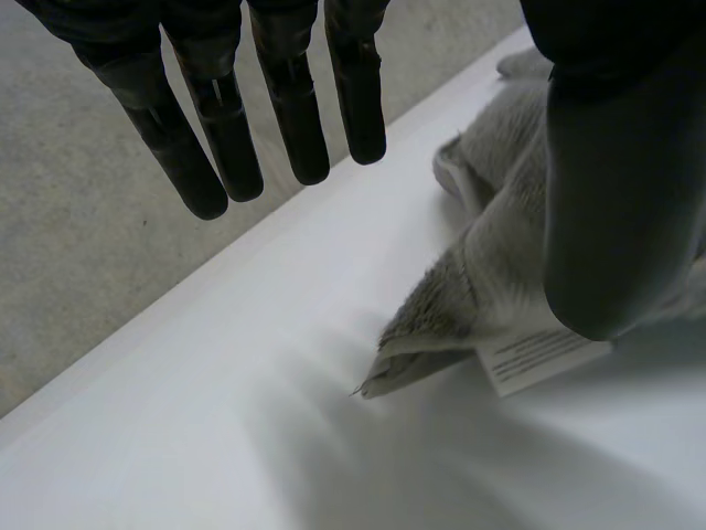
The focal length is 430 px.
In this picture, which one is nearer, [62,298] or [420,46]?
[62,298]

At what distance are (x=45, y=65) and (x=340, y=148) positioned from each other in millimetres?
427

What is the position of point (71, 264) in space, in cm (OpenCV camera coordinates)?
(-38.9, -0.6, 59.0)

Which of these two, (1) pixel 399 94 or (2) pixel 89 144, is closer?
(2) pixel 89 144

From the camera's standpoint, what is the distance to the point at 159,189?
63.1 centimetres

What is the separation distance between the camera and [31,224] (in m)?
0.563

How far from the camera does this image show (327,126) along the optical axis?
2.435 feet

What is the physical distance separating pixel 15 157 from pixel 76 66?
0.141 meters

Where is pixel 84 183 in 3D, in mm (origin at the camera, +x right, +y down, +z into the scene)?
(-367, -116, 585)

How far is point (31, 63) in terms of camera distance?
0.541m

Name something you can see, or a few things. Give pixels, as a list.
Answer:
- white label (539, 359)

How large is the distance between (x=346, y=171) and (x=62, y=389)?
1.542ft

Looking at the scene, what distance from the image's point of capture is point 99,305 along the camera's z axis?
0.614m

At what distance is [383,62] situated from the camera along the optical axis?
0.774m

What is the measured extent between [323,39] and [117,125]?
35.3 cm

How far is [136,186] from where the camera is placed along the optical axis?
616mm

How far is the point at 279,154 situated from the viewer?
0.709 metres
